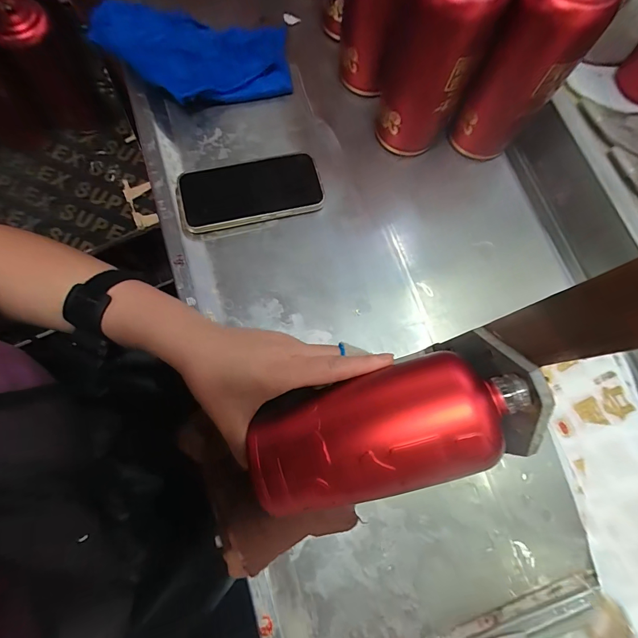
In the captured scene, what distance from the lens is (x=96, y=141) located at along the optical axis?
1.893 feet

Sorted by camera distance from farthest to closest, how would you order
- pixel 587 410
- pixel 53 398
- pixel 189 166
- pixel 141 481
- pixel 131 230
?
pixel 131 230 > pixel 189 166 > pixel 587 410 > pixel 141 481 > pixel 53 398

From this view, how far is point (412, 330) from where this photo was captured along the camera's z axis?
372 millimetres

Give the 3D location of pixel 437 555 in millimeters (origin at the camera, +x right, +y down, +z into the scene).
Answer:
(108, 215, 317)

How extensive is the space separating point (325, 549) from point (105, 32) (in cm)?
59.9

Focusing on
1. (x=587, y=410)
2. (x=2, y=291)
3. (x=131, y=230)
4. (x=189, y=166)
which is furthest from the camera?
(x=131, y=230)

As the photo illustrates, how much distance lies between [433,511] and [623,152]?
441 mm

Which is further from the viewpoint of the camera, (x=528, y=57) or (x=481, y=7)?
(x=528, y=57)

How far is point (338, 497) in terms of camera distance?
23.2 cm

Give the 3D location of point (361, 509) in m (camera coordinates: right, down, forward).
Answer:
(0.039, 0.175, 0.317)

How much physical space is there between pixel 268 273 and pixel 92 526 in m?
0.261

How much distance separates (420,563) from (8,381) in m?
0.352

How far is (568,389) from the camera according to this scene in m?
0.365

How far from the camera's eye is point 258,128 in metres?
0.423

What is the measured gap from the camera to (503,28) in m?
0.322

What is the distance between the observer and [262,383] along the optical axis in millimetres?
245

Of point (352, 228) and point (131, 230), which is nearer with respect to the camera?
point (352, 228)

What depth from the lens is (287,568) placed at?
0.986ft

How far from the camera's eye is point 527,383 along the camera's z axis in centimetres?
23.9

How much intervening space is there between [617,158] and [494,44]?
207mm

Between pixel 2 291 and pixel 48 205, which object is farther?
pixel 48 205

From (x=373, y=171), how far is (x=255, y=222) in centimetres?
16.0

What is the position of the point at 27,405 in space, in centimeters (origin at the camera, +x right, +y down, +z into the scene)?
(-18.0, 5.3, 20.6)
